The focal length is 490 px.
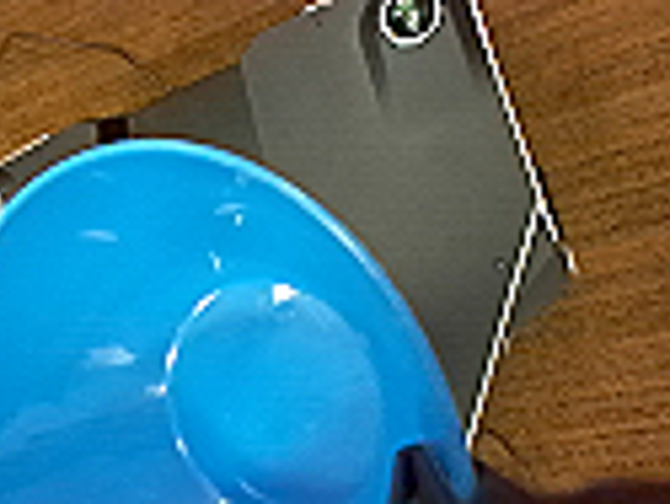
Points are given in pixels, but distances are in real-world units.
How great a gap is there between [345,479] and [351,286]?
2.71 inches

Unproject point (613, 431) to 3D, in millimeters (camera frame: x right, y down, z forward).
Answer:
(352, 227, 594)

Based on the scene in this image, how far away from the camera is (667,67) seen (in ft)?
1.769

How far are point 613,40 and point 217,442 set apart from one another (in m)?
0.589

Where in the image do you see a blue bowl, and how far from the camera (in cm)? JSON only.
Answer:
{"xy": [179, 361], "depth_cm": 19.6}

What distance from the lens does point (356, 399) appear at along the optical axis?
164 millimetres

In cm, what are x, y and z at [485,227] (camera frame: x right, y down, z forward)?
(12.1, -2.0, 38.6)

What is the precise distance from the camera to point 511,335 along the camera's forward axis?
382 millimetres

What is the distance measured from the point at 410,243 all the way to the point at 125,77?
59.3cm

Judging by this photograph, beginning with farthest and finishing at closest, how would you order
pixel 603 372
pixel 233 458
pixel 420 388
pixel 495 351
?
pixel 603 372 > pixel 495 351 > pixel 233 458 > pixel 420 388

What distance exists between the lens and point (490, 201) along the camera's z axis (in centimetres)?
38.7

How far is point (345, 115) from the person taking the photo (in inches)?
17.32

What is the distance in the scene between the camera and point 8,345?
17.2cm

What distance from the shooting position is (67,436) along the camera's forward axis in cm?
17.8

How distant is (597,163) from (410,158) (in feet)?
0.893

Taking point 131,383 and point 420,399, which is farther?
point 131,383

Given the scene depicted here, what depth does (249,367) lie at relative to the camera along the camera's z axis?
18.2 centimetres

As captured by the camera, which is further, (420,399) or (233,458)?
(233,458)
